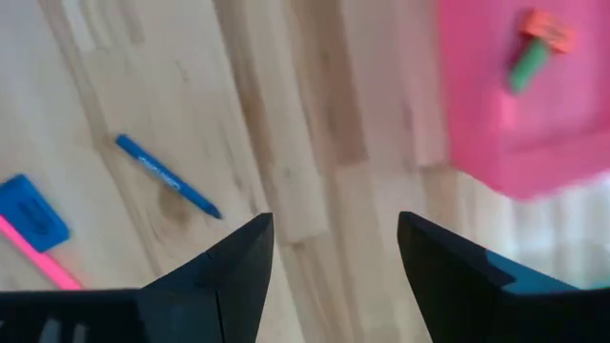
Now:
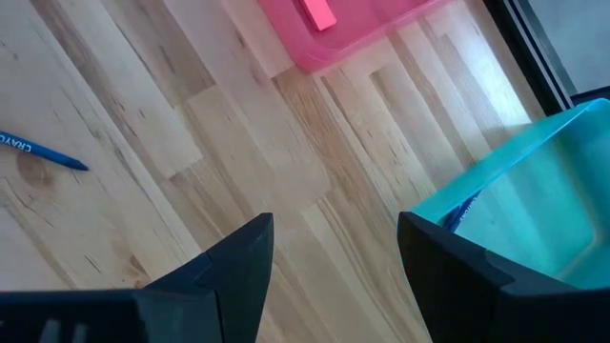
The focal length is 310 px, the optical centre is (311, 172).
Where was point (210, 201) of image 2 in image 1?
[320, 274]
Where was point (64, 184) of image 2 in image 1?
[196, 226]
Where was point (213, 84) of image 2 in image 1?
[365, 159]
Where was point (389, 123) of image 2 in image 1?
[506, 239]
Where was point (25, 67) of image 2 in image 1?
[193, 95]
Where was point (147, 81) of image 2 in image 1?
[304, 140]
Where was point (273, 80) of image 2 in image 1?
[421, 168]
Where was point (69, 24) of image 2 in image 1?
[248, 57]
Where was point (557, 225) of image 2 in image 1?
out of view
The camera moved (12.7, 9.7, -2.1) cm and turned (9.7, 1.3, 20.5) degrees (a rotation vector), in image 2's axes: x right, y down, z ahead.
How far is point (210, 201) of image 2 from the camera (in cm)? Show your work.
Match in image 1: (320, 274)
Lens distortion: small
Corrected for the turn = (320, 274) rotated by (-9.7, -1.3, -20.5) degrees = (361, 325)
Disparity in x = 361 − 210 = 151 px
Pixels from centre = 361 − 311 = 50 px
Depth = (focal length × move right − pixels from centre × move ahead) ÷ disparity = (310 × 12.7 − 50 × (-2.1)) ÷ 151 = (3937 − (-105)) ÷ 151 = 4042 ÷ 151 = 26.8 cm
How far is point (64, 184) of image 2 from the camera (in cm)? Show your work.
Match in image 1: (196, 226)
Lens distortion: small
Corrected for the turn = (196, 226) rotated by (-9.7, -1.3, -20.5) degrees = (219, 323)
Disparity in x = 219 − 64 = 155 px
Pixels from centre = 219 − 311 = -92 px
Depth = (focal length × move right − pixels from centre × move ahead) ÷ disparity = (310 × 12.7 − (-92) × (-2.1)) ÷ 155 = (3937 − 193.2) ÷ 155 = 3743.8 ÷ 155 = 24.2 cm
